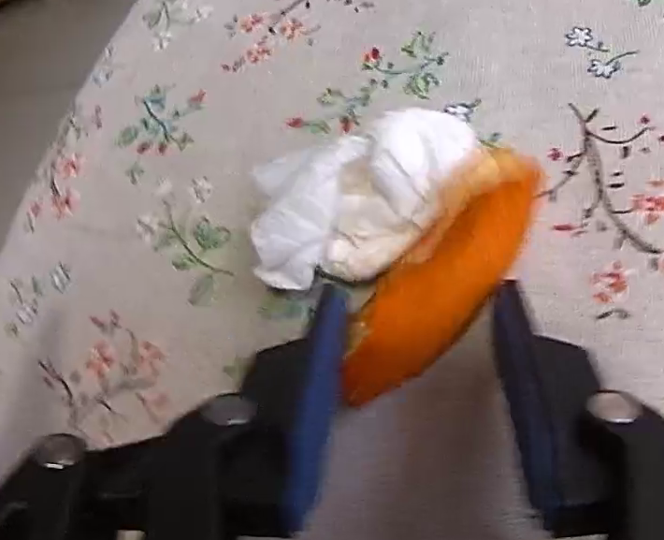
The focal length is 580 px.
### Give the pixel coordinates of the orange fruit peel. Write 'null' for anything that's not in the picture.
(445, 293)

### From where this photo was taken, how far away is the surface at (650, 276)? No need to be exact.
Around 4 in.

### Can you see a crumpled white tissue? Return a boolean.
True

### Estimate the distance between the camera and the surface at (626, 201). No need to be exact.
Around 5 in.

